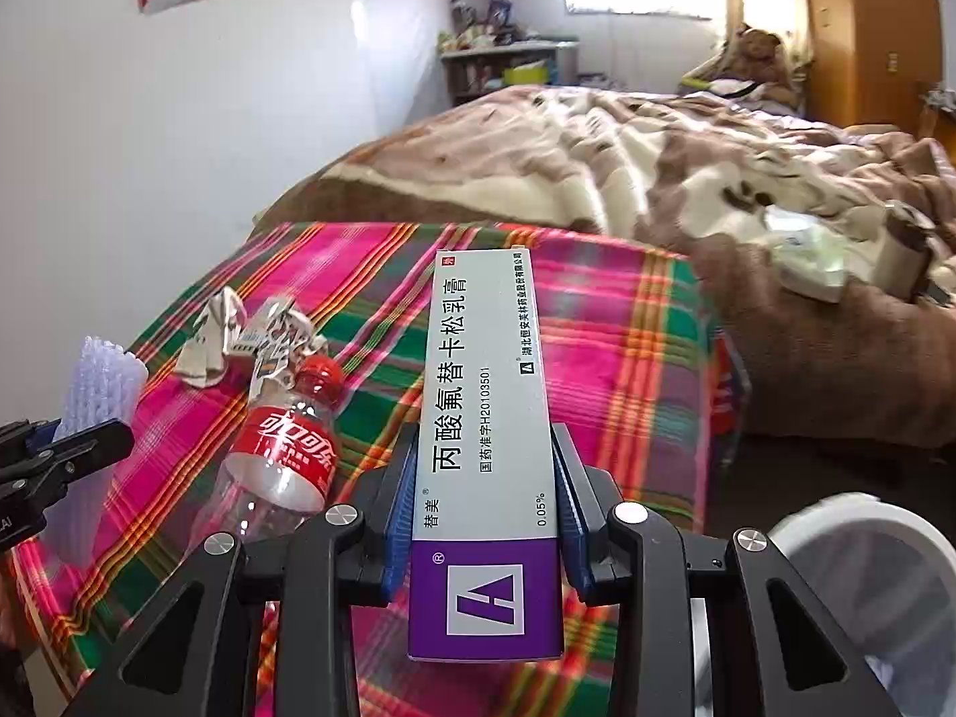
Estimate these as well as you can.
How wide do my fingers need to spread to hold the small carton seen at x=482, y=551, in centimeters? Number only. Answer: 3.3
How far is the small carton seen at x=482, y=551 from me, looking through this camera, in centimeters? Number only. Answer: 8.3
